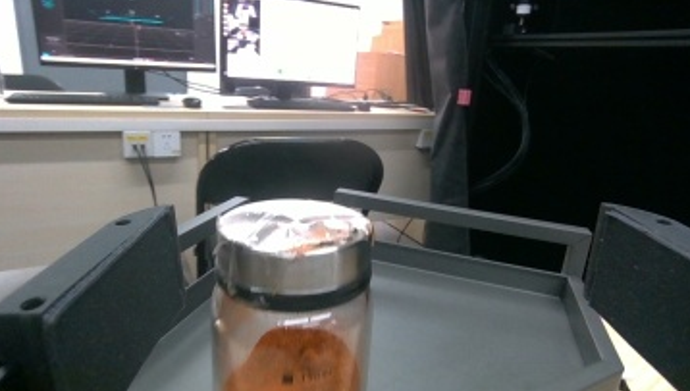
In this picture, how far from the camera is point (124, 110)? Give it in m.
Answer: About 1.33 m.
Can you tell if point (671, 51) is closer to the camera than point (594, 106)? Write 1 for yes and 0 for no.
Answer: 1
Work out how far point (546, 62) is from point (124, 110). Give it in m.
Answer: Estimated: 1.42 m.
Depth to point (546, 62), please. Give it in m.
Answer: Depth: 1.43 m.
